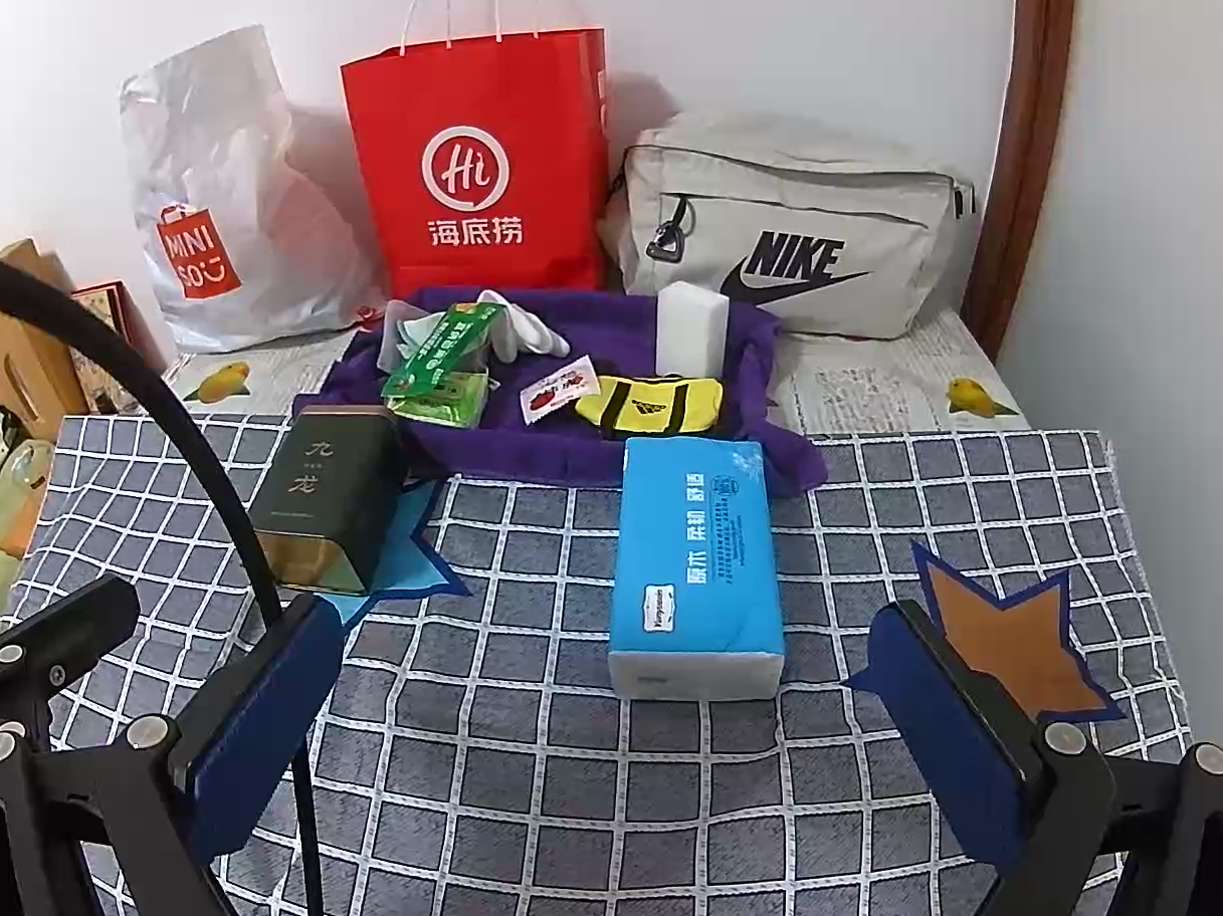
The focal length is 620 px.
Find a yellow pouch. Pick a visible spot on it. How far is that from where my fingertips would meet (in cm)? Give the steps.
Where the fingertips would meet: pixel (612, 594), depth ≈ 12.9 cm
Yellow pouch: pixel (650, 405), depth ≈ 47.1 cm
Forward = object depth − fingertip depth = 47.1 − 12.9 = 34.2 cm
Right of the fingertips ≈ 3.2 cm
Down from the fingertips ≈ -5.1 cm
Straight-line distance = √(forward² + right² + down²) = √(34.2² + 3.2² + (-5.1)²) = 34.7 cm
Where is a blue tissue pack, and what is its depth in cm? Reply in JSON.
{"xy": [695, 566], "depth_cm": 31.3}
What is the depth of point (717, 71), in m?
0.583
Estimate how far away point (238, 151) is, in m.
0.447
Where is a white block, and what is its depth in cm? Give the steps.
Position in the image: (692, 329)
Opposite edges: (656, 329), (727, 330)
Size in the image = √((727 − 656)² + (330 − 329)²) = 71 px
Real size ≈ 5.7 cm
Distance = focal length × real size ÷ size in the image = 620 × 5.7 ÷ 71 = 49.8 cm
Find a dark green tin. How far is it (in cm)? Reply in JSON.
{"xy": [327, 503], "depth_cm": 34.9}
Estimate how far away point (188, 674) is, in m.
0.307
